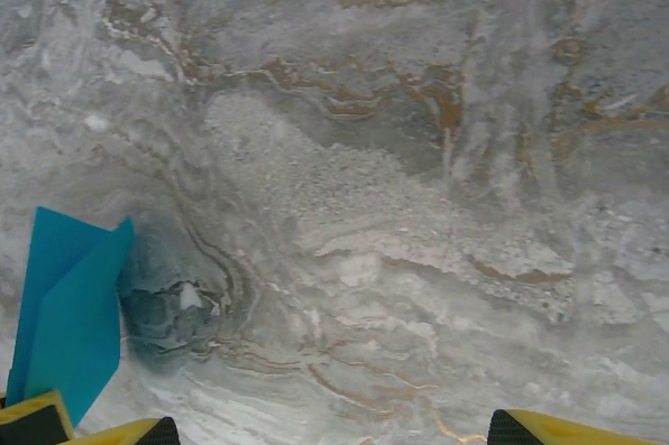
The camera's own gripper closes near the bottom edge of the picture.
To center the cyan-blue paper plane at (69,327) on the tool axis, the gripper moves 6 in to the left and 3 in down.
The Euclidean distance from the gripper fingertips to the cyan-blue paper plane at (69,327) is 9 in.
